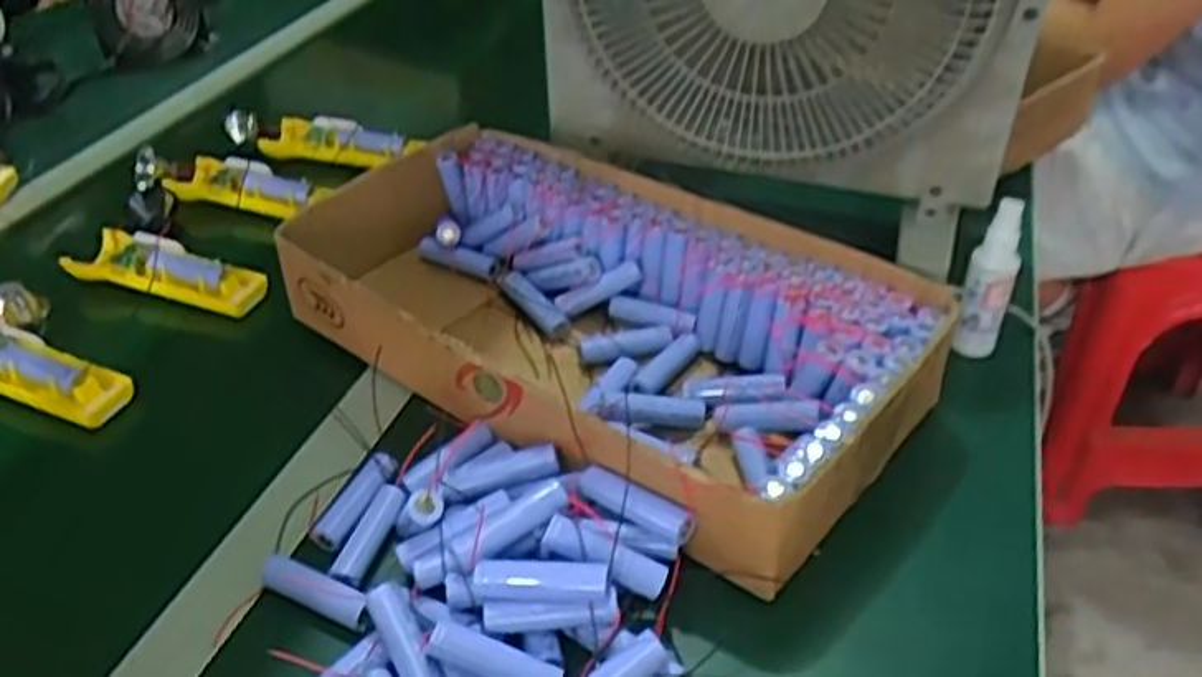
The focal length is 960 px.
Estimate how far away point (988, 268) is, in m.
0.637
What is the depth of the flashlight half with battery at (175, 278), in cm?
75.0
